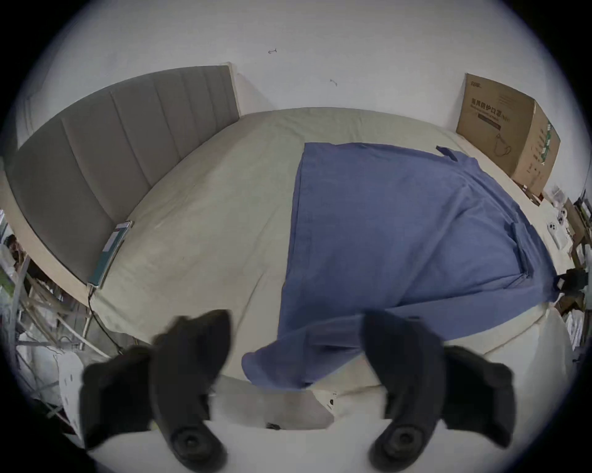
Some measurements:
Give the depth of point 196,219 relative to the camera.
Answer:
I'd say 0.258 metres.
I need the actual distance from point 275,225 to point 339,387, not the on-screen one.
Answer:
Somewhere around 0.201 metres.
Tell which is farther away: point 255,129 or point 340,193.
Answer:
point 255,129
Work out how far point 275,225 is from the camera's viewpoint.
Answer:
The camera is 0.235 metres from point 275,225.
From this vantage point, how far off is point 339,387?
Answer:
It's roughly 0.113 metres from the lens.
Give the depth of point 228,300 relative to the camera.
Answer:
0.168 metres or so.
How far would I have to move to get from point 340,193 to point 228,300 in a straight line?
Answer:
It comes to 0.222 metres.
